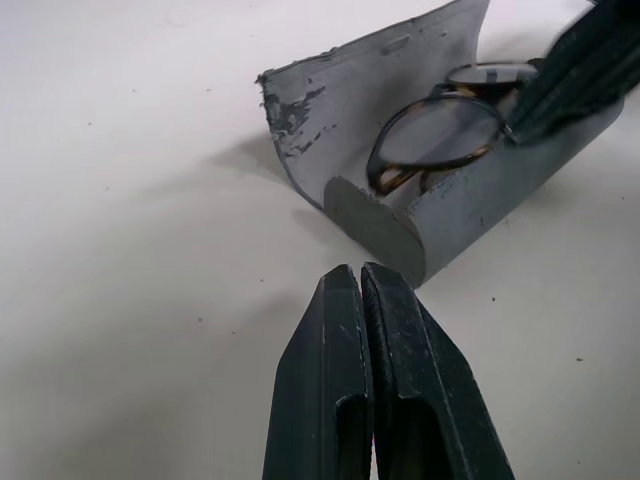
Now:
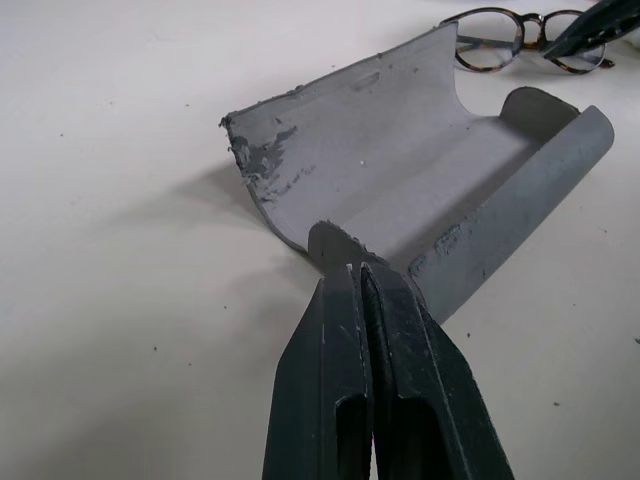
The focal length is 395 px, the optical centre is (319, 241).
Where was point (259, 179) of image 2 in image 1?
[285, 135]
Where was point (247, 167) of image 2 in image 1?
[276, 123]
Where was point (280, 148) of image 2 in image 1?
[307, 106]
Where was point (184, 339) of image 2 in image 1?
[222, 286]
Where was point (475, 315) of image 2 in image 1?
[494, 264]
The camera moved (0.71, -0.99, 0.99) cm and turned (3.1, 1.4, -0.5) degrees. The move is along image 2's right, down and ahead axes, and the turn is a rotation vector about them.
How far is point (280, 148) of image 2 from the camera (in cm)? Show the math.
Same point in image 1: (307, 106)
Lens distortion: small
With the camera's turn undone = (307, 106) rotated by (-3.1, -1.4, 0.5) degrees = (299, 129)
Parallax in x = 299 - 280 = 19 px
Pixels from centre = 299 - 319 = -20 px
Depth = (focal length * move right - pixels from centre * move ahead) / parallax = (395 * 0.71 - (-20) * 0.99) / 19 = (280.45 - (-19.8)) / 19 = 300.25 / 19 = 15.8 cm
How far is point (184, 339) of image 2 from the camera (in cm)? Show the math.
Same point in image 1: (222, 286)
Lens distortion: small
With the camera's turn undone = (222, 286) rotated by (-3.1, -1.4, 0.5) degrees = (210, 307)
Parallax in y = 307 - 339 = -32 px
Pixels from centre = 307 - 241 = 66 px
Depth = (focal length * move down - pixels from centre * move ahead) / parallax = (395 * (-0.99) - 66 * 0.99) / (-32) = (-391.05 - 65.34) / (-32) = -456.39 / (-32) = 14.3 cm
